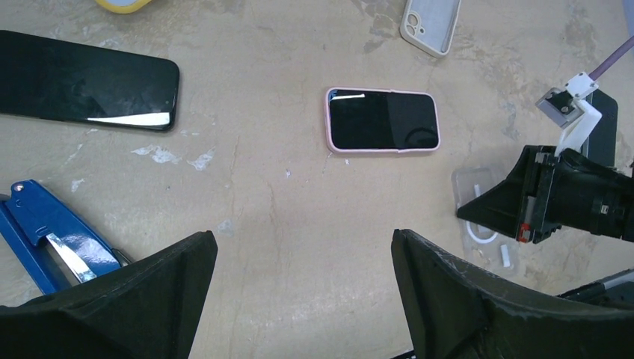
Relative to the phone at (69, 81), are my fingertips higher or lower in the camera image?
The fingertips are lower in the camera image.
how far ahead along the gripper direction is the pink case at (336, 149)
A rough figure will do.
Roughly 18 cm.
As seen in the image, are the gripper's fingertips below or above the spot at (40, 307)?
The gripper's fingertips appear above the spot at (40, 307) in the image.
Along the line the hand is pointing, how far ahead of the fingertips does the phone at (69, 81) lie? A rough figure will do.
17 cm along the approach axis.
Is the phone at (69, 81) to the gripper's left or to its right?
left
